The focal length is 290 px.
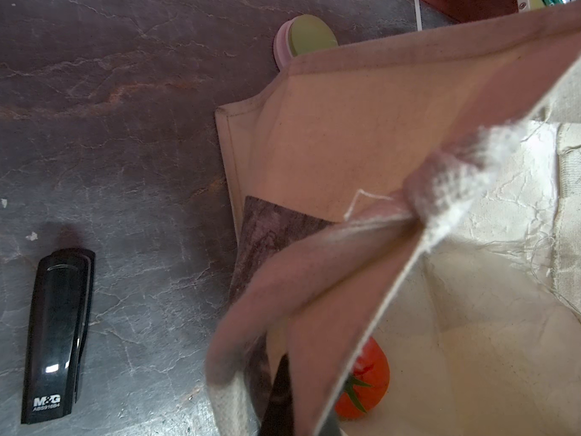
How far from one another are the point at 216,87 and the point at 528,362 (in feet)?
1.210

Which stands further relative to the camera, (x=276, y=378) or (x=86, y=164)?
(x=86, y=164)

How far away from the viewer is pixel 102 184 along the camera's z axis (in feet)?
0.812

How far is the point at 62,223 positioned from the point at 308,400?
24.8 cm

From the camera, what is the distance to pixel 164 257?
0.264 meters

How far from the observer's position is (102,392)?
0.767ft

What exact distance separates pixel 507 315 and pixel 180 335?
0.293 meters

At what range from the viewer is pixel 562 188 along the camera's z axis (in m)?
0.233

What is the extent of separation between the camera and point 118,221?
0.819 feet

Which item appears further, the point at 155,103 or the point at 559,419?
the point at 155,103

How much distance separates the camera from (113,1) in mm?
265

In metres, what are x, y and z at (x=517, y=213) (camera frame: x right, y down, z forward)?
(0.208, -0.004, 0.257)

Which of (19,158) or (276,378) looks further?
(19,158)

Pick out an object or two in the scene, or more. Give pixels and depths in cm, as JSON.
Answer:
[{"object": "red tomato", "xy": [363, 382], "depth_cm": 26.5}]

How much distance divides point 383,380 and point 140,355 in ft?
0.711

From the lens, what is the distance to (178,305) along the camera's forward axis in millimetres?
266

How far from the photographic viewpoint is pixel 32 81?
0.758ft

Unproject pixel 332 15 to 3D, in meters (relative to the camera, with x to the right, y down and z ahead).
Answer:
(0.061, -0.274, 0.401)
